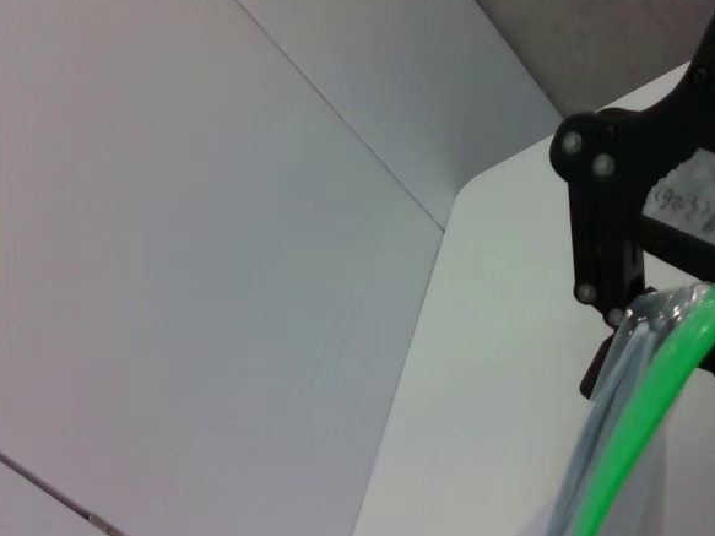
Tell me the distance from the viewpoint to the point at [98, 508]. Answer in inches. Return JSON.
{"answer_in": 14.9}
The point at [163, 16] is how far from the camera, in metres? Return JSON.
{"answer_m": 0.533}
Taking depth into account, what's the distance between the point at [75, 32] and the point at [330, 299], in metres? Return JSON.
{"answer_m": 0.246}
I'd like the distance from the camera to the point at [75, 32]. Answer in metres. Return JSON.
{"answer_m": 0.472}
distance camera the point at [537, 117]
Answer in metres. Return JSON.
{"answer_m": 0.969}
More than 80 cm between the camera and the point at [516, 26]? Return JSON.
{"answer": true}
